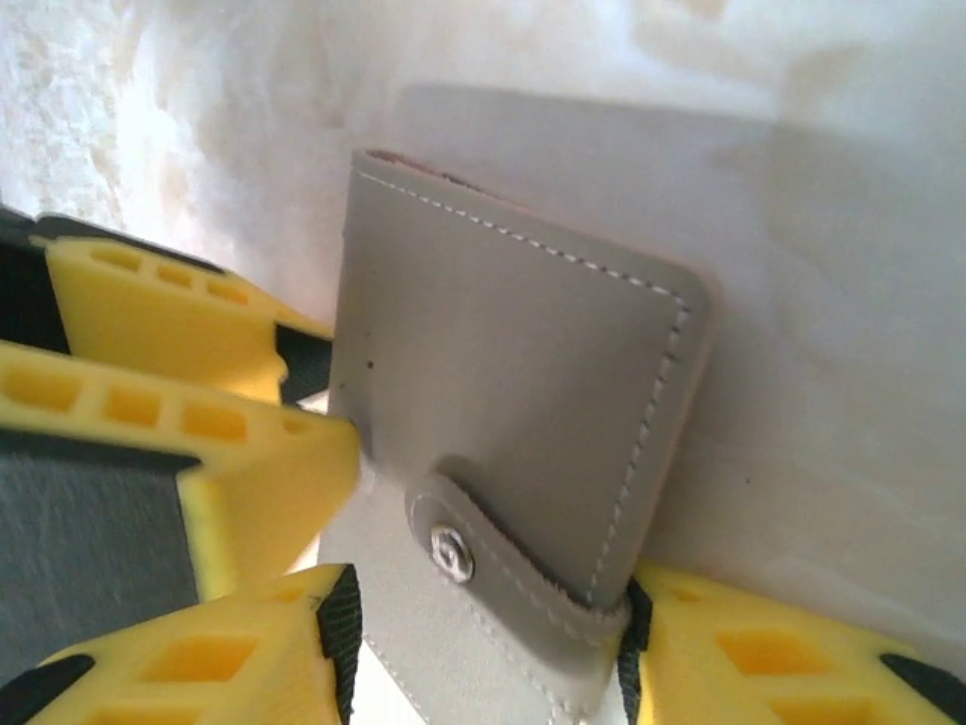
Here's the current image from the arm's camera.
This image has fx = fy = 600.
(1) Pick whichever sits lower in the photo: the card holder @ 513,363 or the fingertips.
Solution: The fingertips
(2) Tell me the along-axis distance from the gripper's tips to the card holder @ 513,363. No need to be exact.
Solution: 0.01 m
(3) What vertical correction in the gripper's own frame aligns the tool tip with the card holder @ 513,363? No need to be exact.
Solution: 0.04 m up
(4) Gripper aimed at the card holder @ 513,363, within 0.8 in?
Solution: No
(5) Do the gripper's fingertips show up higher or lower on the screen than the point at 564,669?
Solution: Higher
